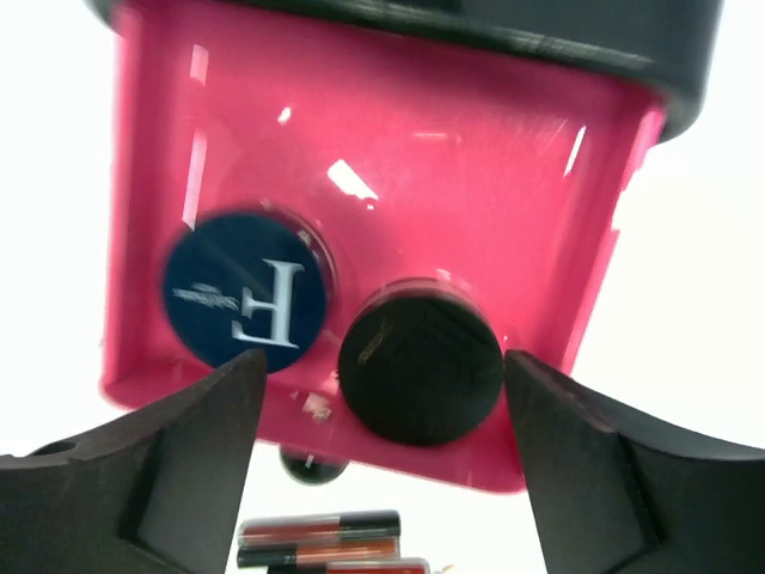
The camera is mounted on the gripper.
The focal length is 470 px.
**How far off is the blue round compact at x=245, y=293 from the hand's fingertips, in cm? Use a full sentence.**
The distance from the fingertips to the blue round compact at x=245, y=293 is 5.7 cm.

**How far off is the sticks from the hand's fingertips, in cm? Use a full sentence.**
The distance from the fingertips to the sticks is 20.6 cm.

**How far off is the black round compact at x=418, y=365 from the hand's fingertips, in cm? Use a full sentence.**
The distance from the fingertips to the black round compact at x=418, y=365 is 2.5 cm.

